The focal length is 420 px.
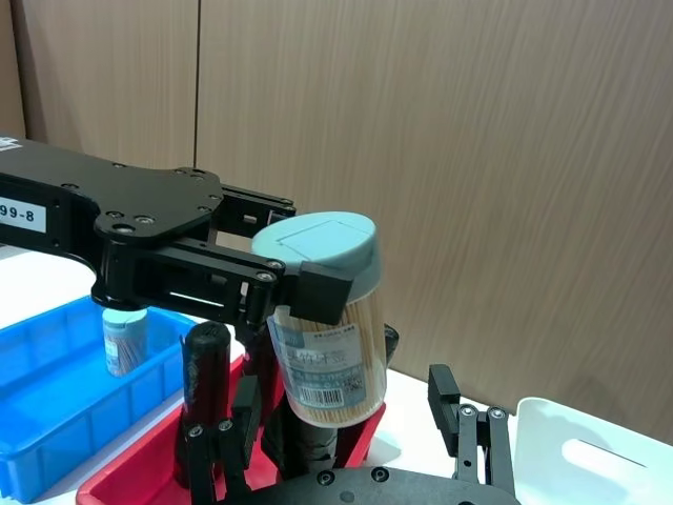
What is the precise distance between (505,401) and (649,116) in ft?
1.270

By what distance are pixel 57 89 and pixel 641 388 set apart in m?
1.027

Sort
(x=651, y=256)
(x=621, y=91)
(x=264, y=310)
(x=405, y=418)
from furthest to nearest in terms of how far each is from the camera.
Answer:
(x=405, y=418) > (x=651, y=256) > (x=621, y=91) > (x=264, y=310)

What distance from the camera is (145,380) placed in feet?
1.465

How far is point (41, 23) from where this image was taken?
2.375 ft

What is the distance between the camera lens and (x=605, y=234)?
1.531 feet

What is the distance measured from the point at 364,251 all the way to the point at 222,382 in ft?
0.871

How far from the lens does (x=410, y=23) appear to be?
1.609ft

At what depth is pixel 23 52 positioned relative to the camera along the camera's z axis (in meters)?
0.758

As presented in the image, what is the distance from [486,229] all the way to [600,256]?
0.425ft

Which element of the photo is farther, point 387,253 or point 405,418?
point 387,253

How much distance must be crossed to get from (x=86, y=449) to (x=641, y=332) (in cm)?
61.2

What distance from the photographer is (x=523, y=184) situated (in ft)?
1.601

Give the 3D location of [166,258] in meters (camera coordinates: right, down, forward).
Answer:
(-0.047, 0.001, 0.115)

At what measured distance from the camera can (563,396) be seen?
537 mm

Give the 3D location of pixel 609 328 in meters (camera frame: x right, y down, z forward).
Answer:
(0.329, 0.091, 0.492)

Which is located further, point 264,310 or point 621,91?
point 621,91

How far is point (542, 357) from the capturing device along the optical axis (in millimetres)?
534

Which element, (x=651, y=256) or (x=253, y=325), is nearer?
(x=253, y=325)

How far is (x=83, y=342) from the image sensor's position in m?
0.552

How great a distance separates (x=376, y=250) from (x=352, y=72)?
0.447 metres

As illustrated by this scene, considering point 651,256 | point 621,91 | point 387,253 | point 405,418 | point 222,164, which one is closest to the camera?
point 621,91

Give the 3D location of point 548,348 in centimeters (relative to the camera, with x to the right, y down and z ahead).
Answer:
(27.4, 12.3, 52.7)
